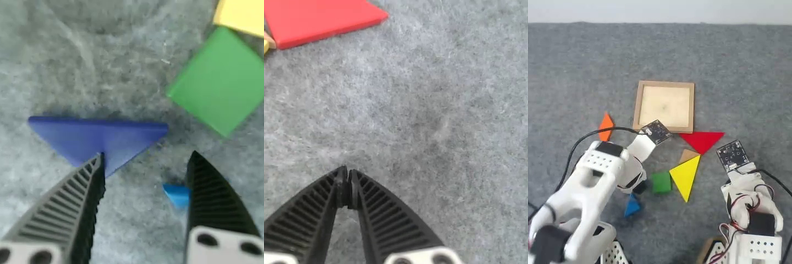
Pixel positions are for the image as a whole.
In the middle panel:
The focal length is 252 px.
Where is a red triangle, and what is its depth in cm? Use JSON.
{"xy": [317, 19], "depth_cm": 14.0}
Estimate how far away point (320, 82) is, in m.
0.144
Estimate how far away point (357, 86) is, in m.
0.151
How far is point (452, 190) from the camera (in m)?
0.161
